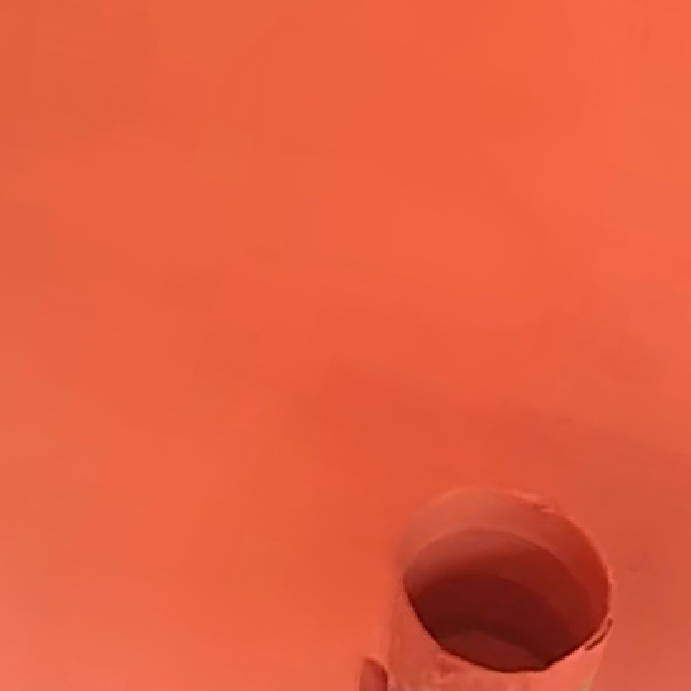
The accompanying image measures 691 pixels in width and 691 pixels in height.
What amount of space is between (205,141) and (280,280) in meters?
0.23

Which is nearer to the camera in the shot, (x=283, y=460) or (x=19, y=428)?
(x=19, y=428)

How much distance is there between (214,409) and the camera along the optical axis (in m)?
1.38

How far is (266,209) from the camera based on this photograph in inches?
51.70

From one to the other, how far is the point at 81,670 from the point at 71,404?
15.69 inches

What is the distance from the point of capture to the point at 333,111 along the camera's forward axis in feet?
4.23

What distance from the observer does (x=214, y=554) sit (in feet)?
4.68

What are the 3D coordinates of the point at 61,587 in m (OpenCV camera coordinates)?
(-0.379, 0.326, 1.315)

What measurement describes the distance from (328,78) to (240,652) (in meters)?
0.85

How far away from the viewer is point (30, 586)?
50.71 inches

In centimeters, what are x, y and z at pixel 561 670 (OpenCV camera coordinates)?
(7.8, 11.8, 33.9)

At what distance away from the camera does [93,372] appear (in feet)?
4.11

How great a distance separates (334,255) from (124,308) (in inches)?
11.94

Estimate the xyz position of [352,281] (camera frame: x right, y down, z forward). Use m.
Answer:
(0.012, -0.092, 1.391)

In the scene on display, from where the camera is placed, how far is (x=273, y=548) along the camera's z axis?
1463 mm

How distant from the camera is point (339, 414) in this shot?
4.783 ft

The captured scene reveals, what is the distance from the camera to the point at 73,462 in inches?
50.37

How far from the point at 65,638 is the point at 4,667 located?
82 mm

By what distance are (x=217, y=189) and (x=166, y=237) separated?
0.09 meters

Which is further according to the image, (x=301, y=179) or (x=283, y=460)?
(x=283, y=460)
